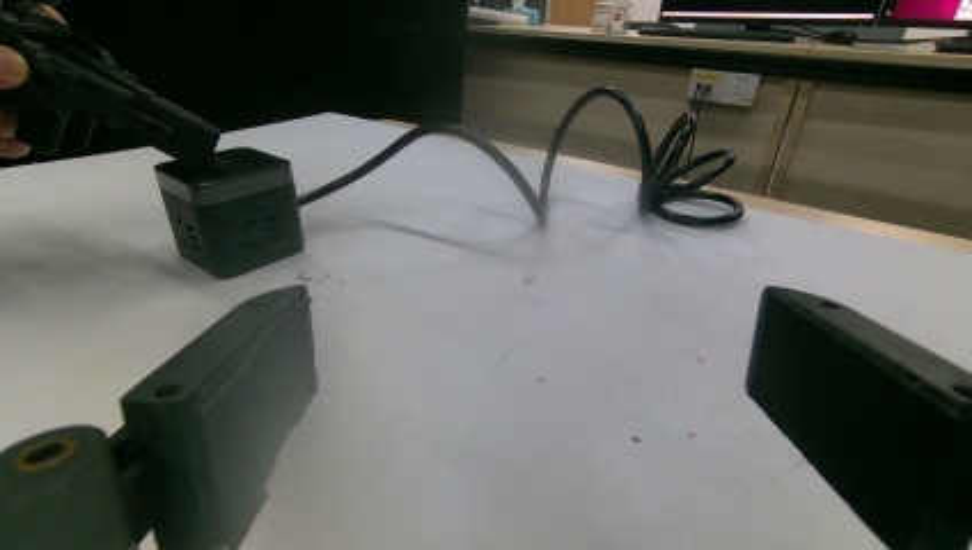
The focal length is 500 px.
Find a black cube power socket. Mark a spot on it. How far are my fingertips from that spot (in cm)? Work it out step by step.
Where the fingertips would meet: at (524, 303), depth ≈ 11.2 cm
Black cube power socket: at (228, 195), depth ≈ 26.7 cm
Forward = object depth - fingertip depth = 26.7 - 11.2 = 15.5 cm
Right of the fingertips ≈ -14.7 cm
Down from the fingertips ≈ -4.9 cm
Straight-line distance = sqrt(forward^2 + right^2 + down^2) = sqrt(15.5^2 + (-14.7)^2 + (-4.9)^2) = 21.9 cm
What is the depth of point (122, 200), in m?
0.384
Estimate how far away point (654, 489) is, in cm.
16.6
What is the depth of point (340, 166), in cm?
47.4
